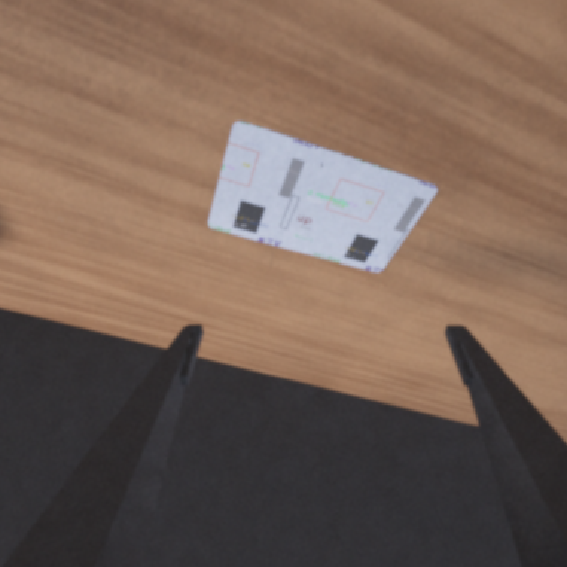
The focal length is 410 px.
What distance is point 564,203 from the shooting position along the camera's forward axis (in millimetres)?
165

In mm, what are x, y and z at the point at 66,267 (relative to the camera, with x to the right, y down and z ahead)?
(-107, -9, 209)

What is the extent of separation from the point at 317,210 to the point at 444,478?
507mm

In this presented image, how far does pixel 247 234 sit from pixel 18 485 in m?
0.347

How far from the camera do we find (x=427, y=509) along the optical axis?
1.680 ft

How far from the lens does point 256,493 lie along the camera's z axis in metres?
0.451

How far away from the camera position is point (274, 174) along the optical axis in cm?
16.2

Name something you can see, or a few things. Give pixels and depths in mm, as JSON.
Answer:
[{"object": "card", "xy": [314, 198], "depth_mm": 169}]

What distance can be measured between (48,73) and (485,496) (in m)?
0.645

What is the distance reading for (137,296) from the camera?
223mm

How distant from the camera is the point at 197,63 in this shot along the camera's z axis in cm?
13.3

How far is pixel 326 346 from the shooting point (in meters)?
0.248

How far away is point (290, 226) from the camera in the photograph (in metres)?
0.181

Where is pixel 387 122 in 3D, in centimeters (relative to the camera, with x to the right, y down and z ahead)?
(3.8, -5.9, 14.4)

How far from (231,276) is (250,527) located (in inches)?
12.90
